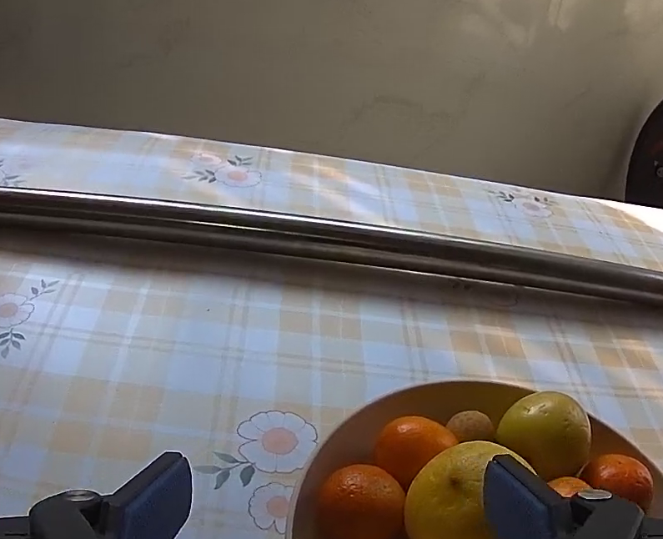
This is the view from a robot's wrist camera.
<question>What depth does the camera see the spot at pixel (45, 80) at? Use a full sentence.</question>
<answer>The spot at pixel (45, 80) has a depth from the camera of 57.0in.</answer>
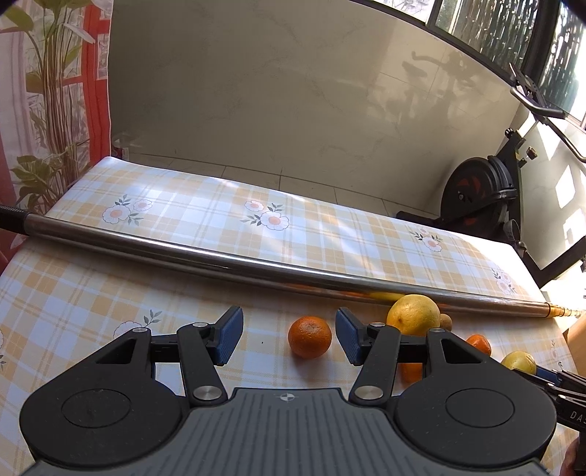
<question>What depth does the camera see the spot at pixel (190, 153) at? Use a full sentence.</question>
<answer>The spot at pixel (190, 153) has a depth from the camera of 52.8in.</answer>
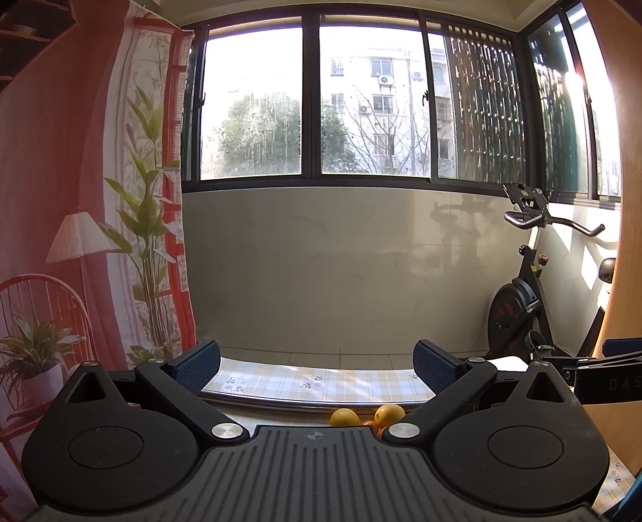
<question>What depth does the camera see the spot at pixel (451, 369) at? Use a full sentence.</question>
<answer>The spot at pixel (451, 369) has a depth from the camera of 3.9in.</answer>
